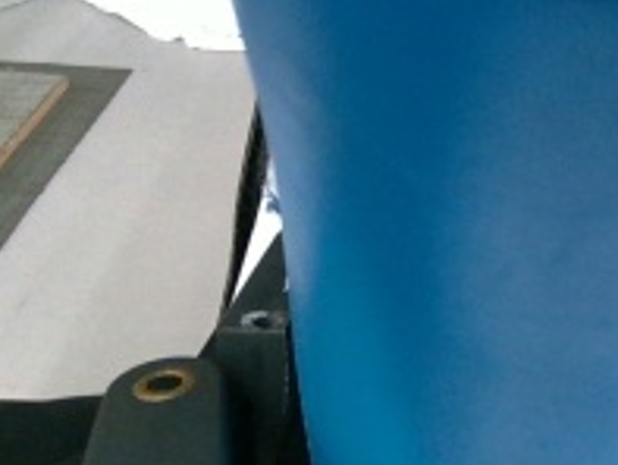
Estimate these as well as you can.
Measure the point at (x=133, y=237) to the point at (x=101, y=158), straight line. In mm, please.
approximately 250 millimetres
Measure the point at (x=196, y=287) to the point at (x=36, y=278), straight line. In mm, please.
approximately 257 millimetres
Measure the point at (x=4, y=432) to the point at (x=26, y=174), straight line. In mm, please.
approximately 1095 millimetres
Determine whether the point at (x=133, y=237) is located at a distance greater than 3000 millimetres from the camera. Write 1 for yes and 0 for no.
0
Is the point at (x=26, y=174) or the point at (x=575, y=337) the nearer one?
the point at (x=575, y=337)
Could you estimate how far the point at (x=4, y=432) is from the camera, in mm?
approximately 367 millimetres
